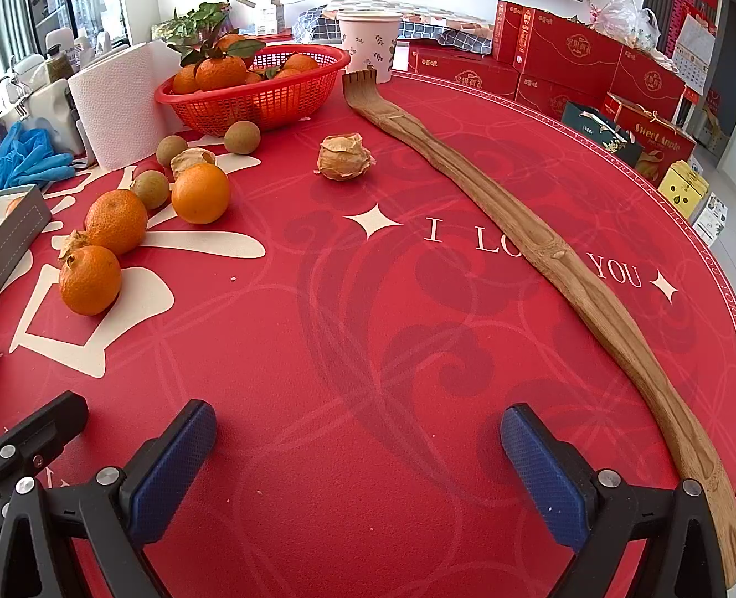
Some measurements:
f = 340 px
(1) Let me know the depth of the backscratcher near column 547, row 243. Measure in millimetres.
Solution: 158 mm
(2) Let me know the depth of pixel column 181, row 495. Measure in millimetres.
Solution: 75 mm
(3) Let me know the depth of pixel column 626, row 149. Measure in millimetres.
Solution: 795 mm
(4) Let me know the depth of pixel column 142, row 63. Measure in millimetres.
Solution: 177 mm
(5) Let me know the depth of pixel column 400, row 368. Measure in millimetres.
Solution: 124 mm
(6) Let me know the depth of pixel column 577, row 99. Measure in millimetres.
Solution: 980 mm
